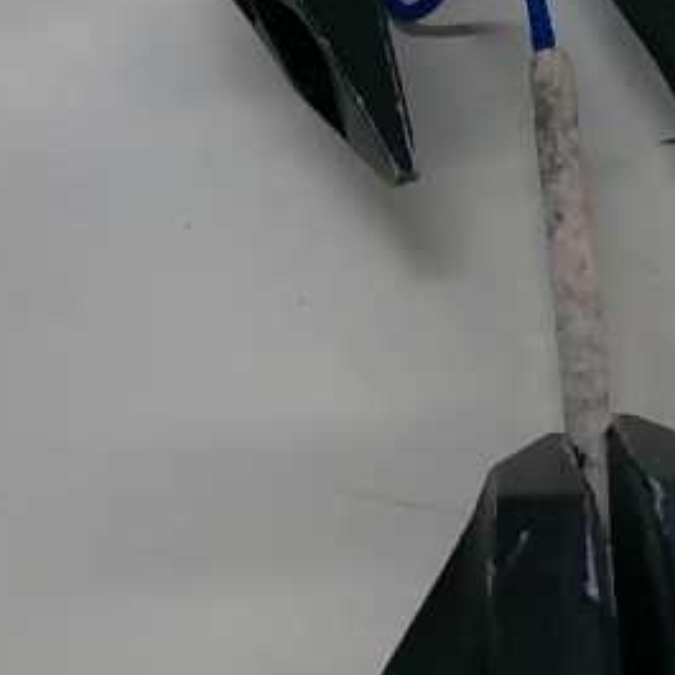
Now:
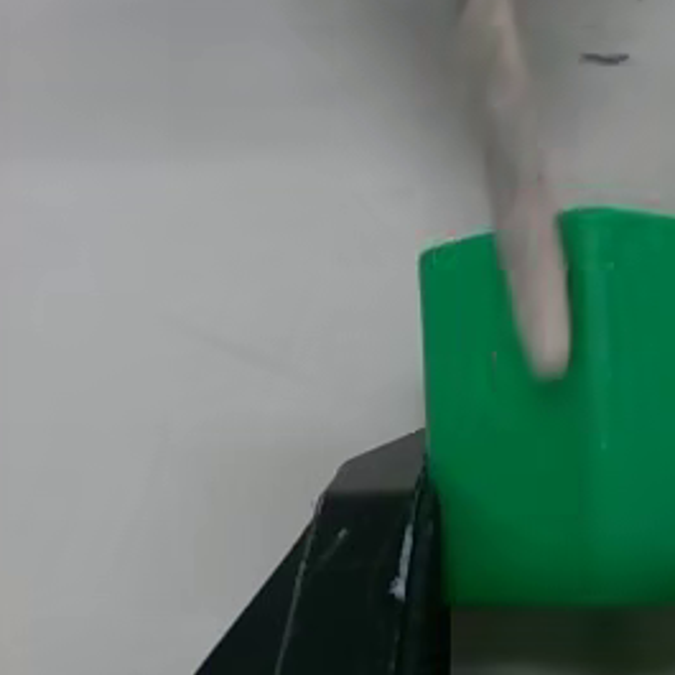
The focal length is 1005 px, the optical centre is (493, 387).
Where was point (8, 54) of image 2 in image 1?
[119, 258]
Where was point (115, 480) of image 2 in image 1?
[334, 653]
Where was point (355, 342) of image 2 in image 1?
hidden
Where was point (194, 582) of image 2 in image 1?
out of view
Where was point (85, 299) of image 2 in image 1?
[256, 480]
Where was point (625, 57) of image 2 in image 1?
out of view
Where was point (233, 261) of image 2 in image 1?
[388, 412]
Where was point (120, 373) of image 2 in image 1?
[310, 546]
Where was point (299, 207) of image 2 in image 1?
[437, 347]
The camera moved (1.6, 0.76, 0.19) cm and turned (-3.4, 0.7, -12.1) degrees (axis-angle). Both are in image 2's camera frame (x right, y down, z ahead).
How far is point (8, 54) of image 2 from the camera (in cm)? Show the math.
Same point in image 1: (119, 258)
Lens distortion: small
With the camera's turn undone = (119, 258) rotated by (3.4, -0.7, 12.1) degrees = (143, 118)
Shift in x = 143 - 8 = 135 px
Pixels from centre = 143 - 493 = -350 px
Depth = (focal length · move right - pixels from centre · move ahead) / shift = (1005 · 1.6 - (-350) · 0.19) / 135 = (1608 - (-66.5)) / 135 = 1674.5 / 135 = 12.4 cm
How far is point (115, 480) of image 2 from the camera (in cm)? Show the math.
Same point in image 1: (334, 653)
Lens distortion: small
With the camera's turn undone = (334, 653) rotated by (3.4, -0.7, 12.1) degrees = (278, 551)
Shift in x = 278 - 115 = 163 px
Pixels from centre = 278 - 493 = -215 px
Depth = (focal length · move right - pixels from centre · move ahead) / shift = (1005 · 1.6 - (-215) · 0.19) / 163 = (1608 - (-40.85)) / 163 = 1648.85 / 163 = 10.1 cm
